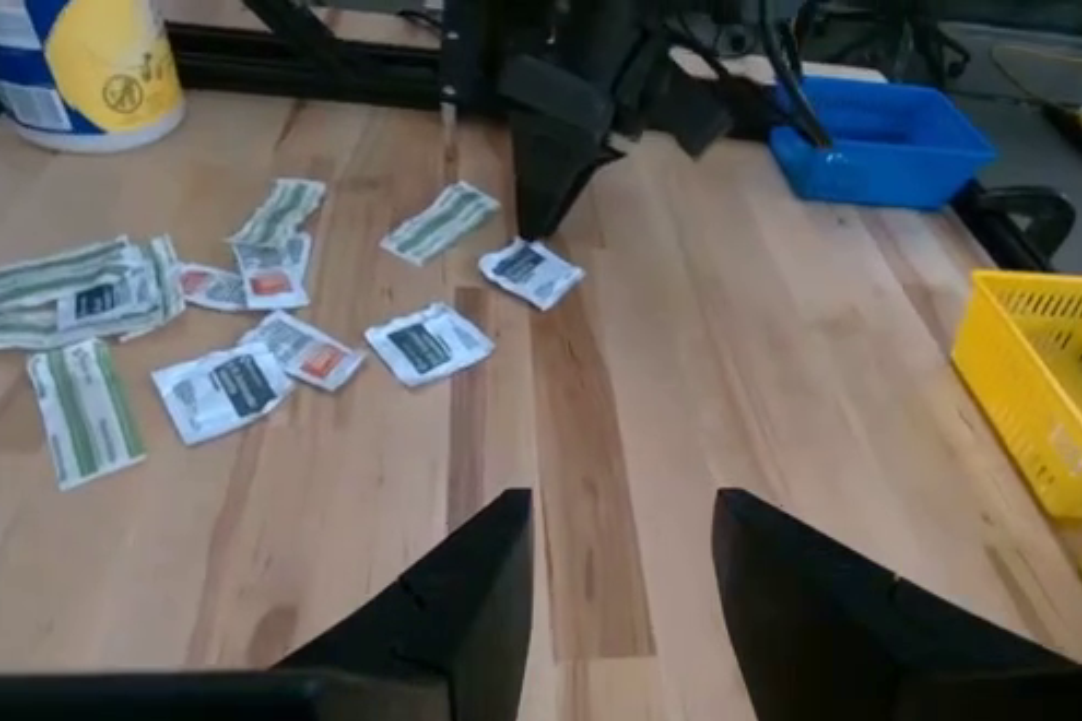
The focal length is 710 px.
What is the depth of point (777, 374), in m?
0.416
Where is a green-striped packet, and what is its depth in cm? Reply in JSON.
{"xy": [88, 422], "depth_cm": 32.4}
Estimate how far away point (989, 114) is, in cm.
285.8
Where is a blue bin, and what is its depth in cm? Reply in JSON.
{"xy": [910, 151], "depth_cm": 52.4}
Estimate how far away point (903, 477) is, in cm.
37.6
